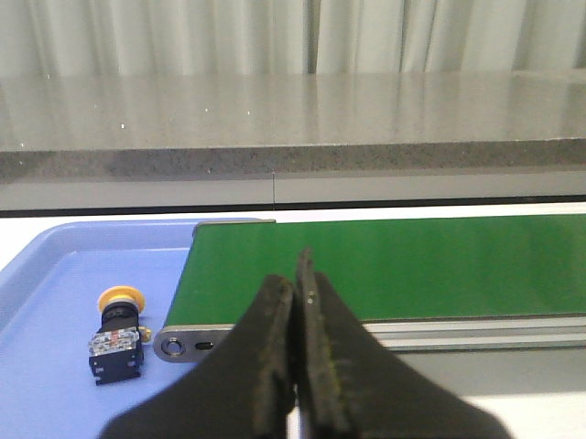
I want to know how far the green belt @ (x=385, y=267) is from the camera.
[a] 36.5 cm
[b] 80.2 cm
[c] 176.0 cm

a

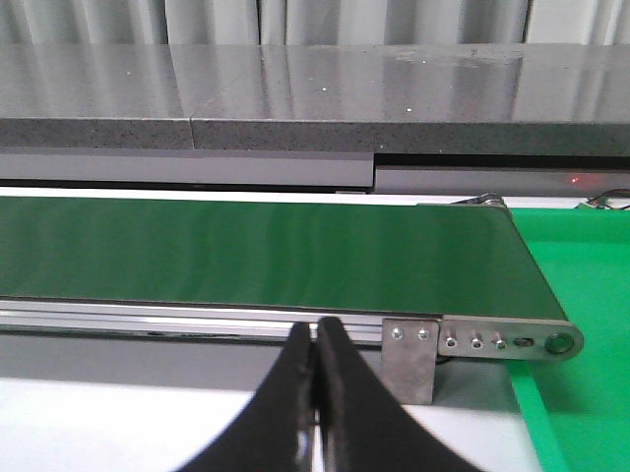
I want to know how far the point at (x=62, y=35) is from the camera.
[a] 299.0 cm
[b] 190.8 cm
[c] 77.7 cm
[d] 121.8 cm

d

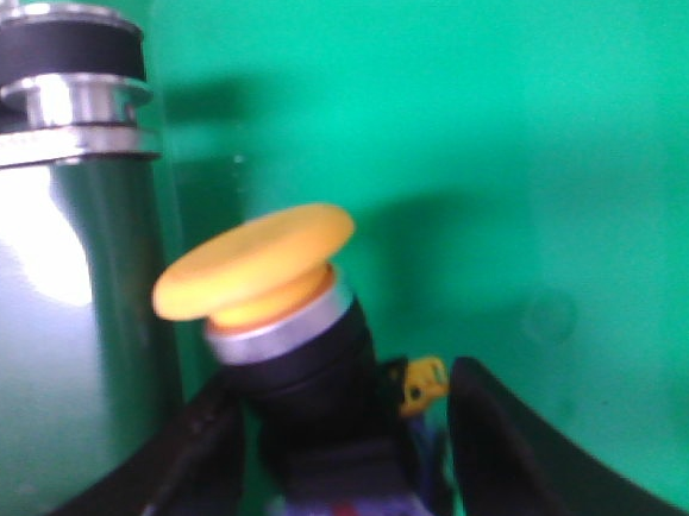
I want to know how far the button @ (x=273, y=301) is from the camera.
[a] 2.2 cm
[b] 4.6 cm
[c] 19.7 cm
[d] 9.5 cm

d

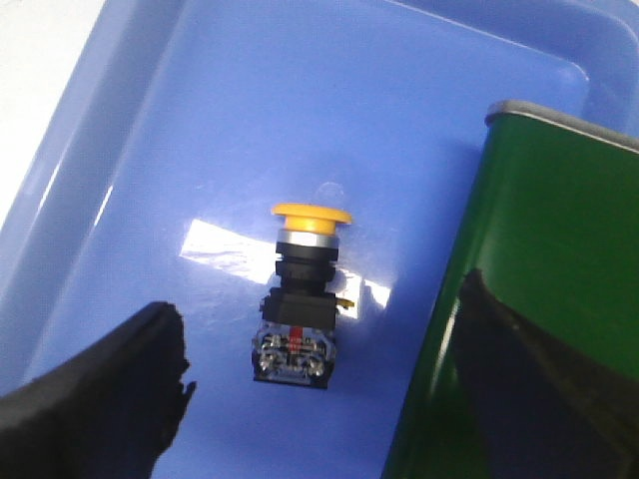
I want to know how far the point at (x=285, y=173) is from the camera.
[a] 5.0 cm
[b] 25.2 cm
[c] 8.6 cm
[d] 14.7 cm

b

